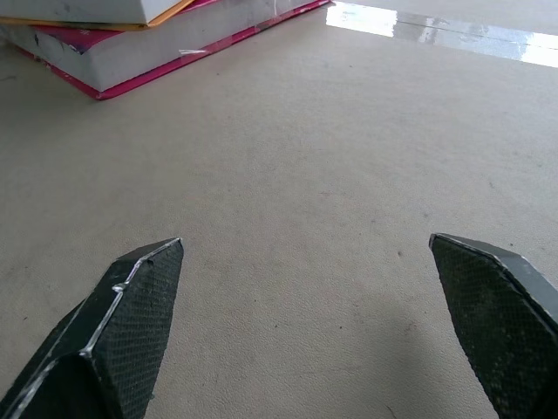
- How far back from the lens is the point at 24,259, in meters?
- 0.128 meters.
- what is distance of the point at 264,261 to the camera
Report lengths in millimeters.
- 123 millimeters.
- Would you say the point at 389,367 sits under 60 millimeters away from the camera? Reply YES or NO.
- NO.
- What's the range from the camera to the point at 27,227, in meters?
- 0.141 meters.
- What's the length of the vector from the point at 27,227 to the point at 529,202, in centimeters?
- 20.8 centimeters.
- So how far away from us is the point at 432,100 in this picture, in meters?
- 0.204 meters.
